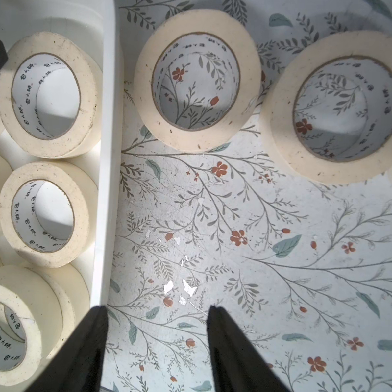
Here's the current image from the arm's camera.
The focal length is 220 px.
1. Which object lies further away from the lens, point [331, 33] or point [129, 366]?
point [129, 366]
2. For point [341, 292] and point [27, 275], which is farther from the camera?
point [341, 292]
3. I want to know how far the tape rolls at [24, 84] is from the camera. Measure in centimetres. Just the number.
21.5
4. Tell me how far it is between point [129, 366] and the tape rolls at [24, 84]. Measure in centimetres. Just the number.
35.4
